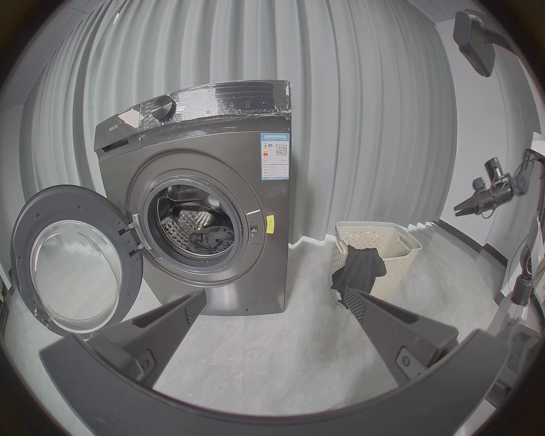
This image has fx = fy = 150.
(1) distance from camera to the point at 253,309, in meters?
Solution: approx. 0.564 m
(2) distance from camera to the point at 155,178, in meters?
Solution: approx. 0.324 m
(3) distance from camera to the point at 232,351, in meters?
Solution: approx. 0.443 m
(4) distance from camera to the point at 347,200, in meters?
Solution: approx. 1.015 m
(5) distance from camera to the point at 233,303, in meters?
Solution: approx. 0.535 m
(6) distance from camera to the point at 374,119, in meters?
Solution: approx. 0.781 m
